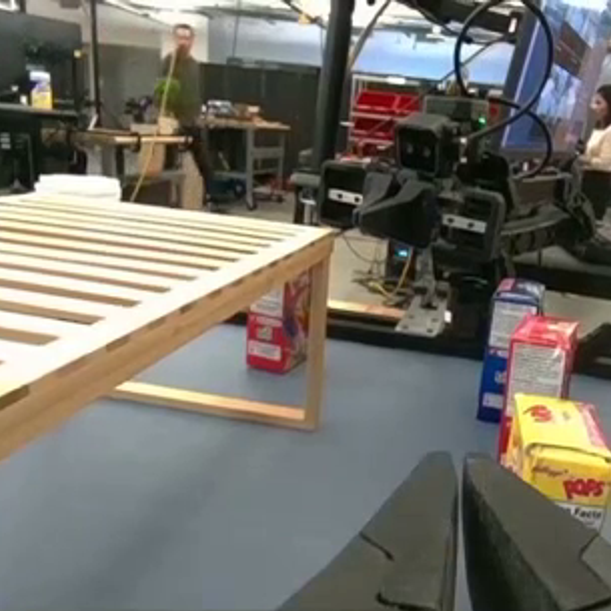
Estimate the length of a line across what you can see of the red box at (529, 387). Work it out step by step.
True size ~ 4.2 cm
Edge pixels: (505, 385), (567, 392)
Apparent size = sqrt((567 - 505)**2 + (392 - 385)**2) = 62 px
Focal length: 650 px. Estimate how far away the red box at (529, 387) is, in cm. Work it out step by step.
Depth = focal length * true size / apparent size = 650 * 4.2 / 62 = 44.0 cm
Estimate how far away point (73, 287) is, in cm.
27.9
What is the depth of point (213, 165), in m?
4.932
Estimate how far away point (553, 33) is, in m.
1.037
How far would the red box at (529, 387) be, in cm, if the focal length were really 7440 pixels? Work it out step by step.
Depth = focal length * true size / apparent size = 7440 * 4.2 / 62 = 504.0 cm
